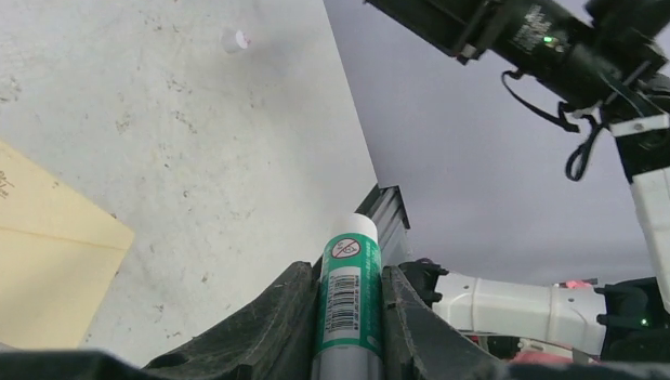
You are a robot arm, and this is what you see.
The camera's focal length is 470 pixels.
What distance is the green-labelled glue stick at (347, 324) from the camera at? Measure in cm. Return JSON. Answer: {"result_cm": 12.0}
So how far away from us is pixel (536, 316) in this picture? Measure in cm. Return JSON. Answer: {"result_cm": 50.6}
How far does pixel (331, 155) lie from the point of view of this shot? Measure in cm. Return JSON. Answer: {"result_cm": 69.8}
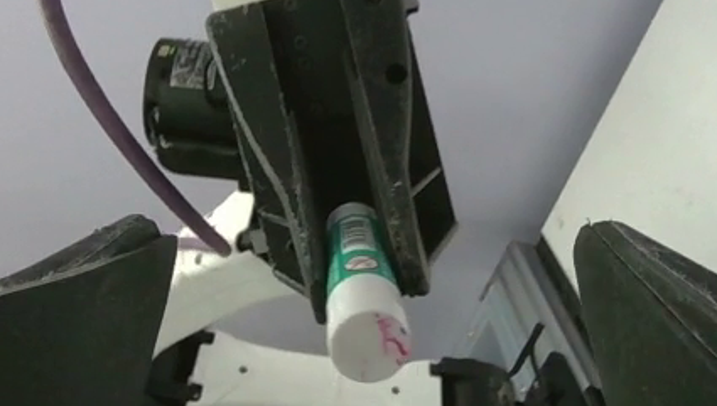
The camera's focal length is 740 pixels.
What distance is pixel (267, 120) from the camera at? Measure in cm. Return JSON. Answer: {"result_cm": 24.9}
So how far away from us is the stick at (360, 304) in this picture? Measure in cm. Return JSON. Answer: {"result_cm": 18.0}
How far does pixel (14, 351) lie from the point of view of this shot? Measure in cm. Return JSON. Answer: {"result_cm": 8.9}
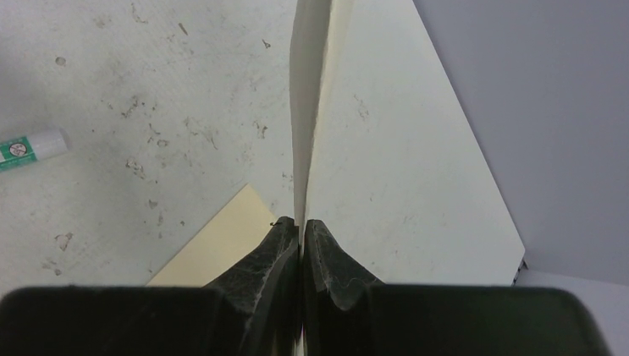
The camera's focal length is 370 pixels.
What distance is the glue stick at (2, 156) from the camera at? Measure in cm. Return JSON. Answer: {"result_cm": 25.0}
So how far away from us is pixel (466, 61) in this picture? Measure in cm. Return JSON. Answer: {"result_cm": 58.9}
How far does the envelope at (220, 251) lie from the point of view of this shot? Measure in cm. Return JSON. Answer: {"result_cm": 36.4}
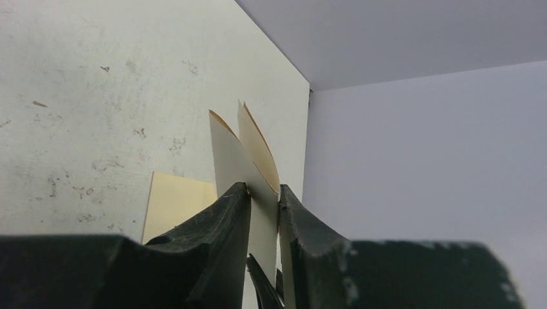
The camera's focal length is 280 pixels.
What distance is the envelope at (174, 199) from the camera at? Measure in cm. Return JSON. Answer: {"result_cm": 45.6}
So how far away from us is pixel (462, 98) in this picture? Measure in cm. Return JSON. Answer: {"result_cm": 78.9}
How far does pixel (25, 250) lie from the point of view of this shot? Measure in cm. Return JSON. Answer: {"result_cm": 3.3}
